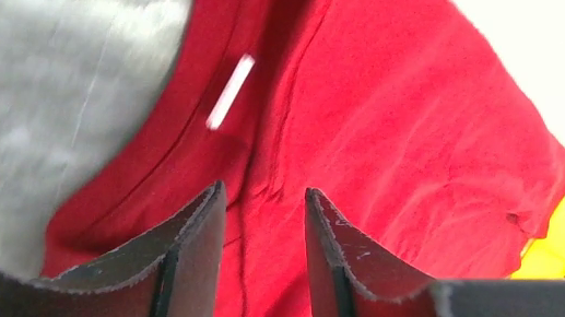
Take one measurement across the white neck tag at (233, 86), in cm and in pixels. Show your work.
Physical span ≈ 3.0 cm
Opposite edges: (210, 129), (250, 56)
Span in the image = sqrt((250 - 210)^2 + (129 - 56)^2) = 83 px
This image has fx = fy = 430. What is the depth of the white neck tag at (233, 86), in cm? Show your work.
Depth = focal length * physical span / span in the image = 430 * 3.0 / 83 = 15.5 cm
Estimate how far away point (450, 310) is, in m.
0.032
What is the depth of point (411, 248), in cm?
32.7
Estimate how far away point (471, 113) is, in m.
0.298
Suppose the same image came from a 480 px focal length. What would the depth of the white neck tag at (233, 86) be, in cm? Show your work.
Depth = focal length * physical span / span in the image = 480 * 3.0 / 83 = 17.3 cm
